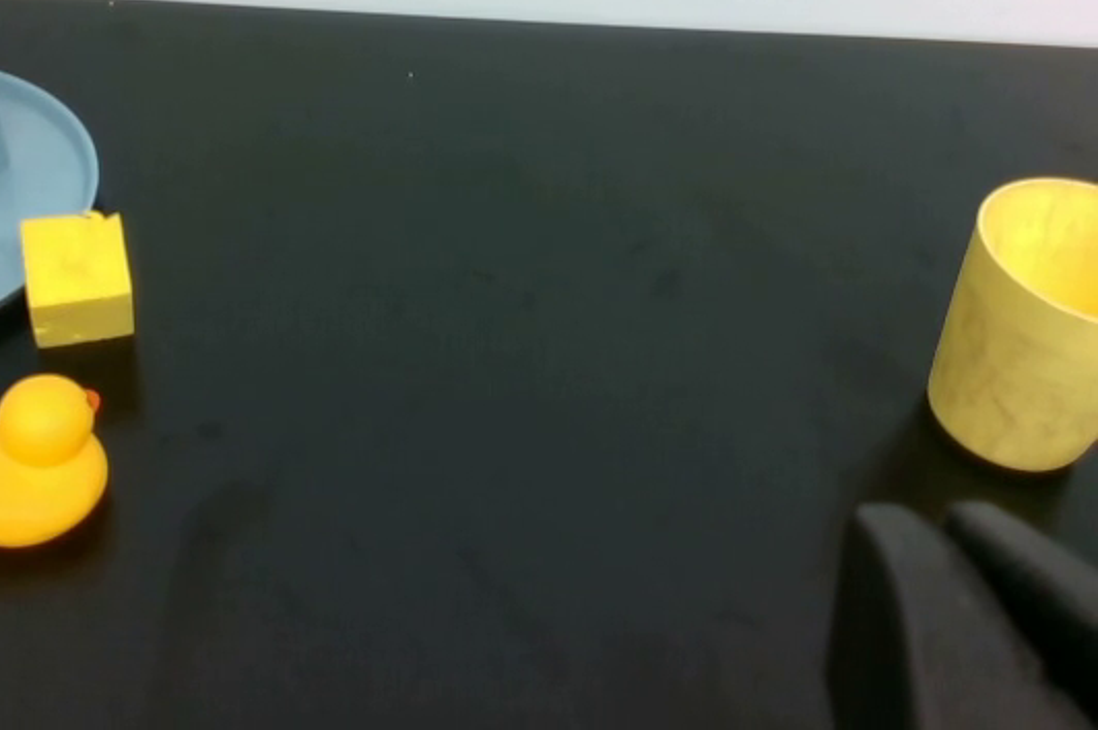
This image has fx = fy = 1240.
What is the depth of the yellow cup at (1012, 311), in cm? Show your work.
Physical span ≈ 8.5 cm
Opposite edges: (1012, 182), (1012, 469)
Span in the image = 469 − 182 = 287 px
Depth = focal length × physical span / span in the image = 1240 × 8.5 / 287 = 36.7 cm
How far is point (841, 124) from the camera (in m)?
0.496
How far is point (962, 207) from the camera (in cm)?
46.5
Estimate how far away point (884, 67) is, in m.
0.530
